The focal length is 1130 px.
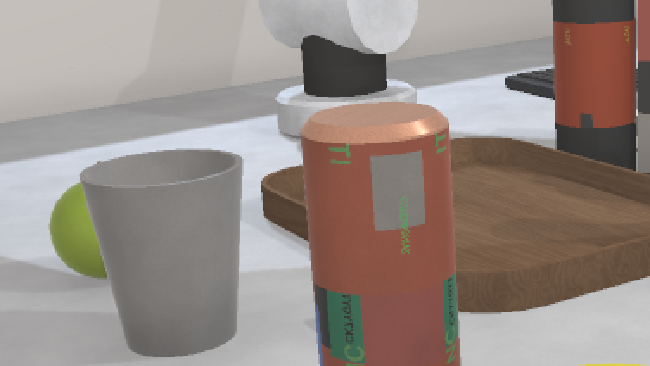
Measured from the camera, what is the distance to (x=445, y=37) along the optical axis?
149.8cm

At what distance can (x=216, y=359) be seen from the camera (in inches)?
21.46

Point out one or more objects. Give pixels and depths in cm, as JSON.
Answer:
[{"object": "can", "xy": [384, 287], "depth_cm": 39.3}]

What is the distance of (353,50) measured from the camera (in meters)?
1.01

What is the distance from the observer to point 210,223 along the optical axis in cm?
53.7
